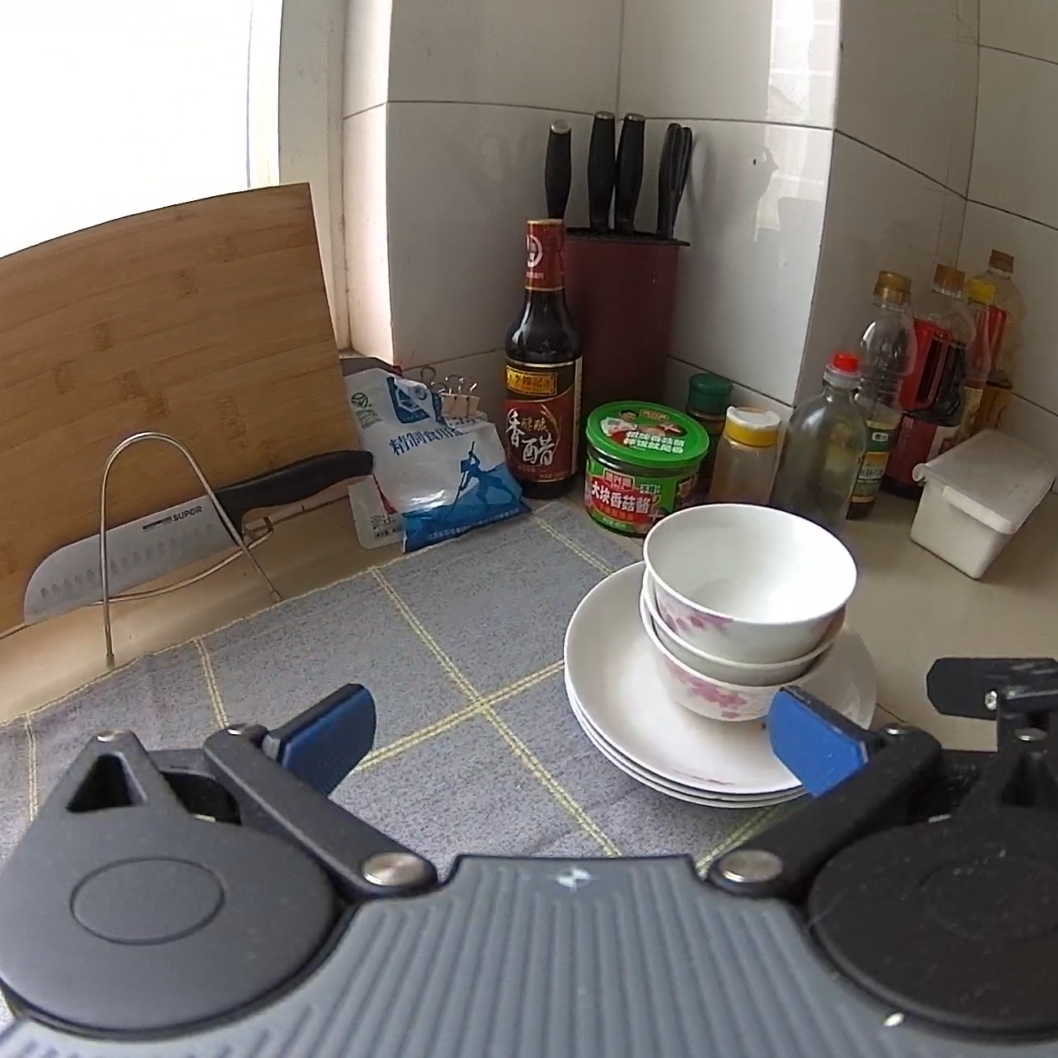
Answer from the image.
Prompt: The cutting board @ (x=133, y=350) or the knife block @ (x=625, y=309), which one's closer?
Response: The cutting board is in front.

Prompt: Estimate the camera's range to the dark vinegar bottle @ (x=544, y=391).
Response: Close to 19.1 in.

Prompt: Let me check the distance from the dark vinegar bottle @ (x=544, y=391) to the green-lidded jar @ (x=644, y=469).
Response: Best guess: 4.2 in.

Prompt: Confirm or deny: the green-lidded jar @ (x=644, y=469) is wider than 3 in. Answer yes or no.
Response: yes

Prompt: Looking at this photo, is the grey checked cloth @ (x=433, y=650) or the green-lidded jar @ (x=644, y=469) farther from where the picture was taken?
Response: That's the green-lidded jar.

